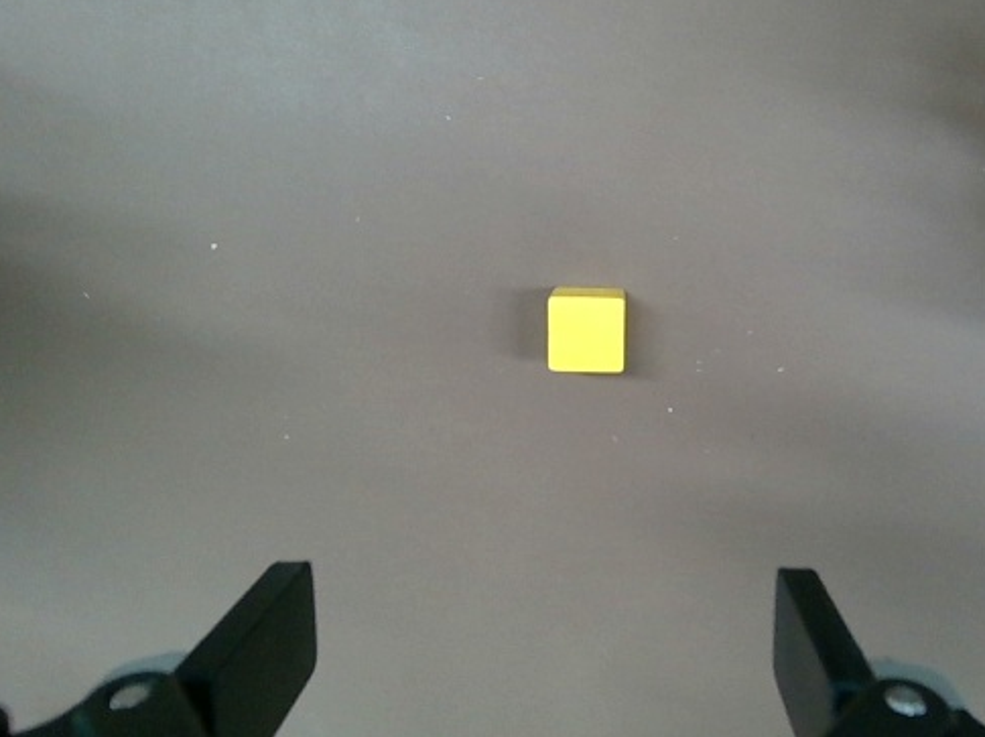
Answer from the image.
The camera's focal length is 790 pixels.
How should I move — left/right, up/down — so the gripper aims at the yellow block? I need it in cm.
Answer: right: 0.3 / up: 0.8
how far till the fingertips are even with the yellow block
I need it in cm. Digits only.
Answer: 36.0
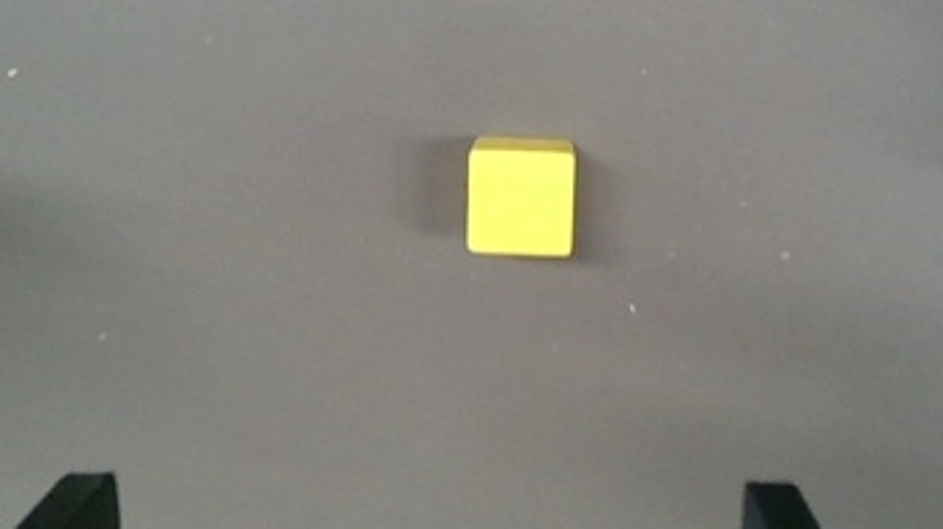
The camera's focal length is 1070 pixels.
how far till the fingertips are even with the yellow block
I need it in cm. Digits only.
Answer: 34.5
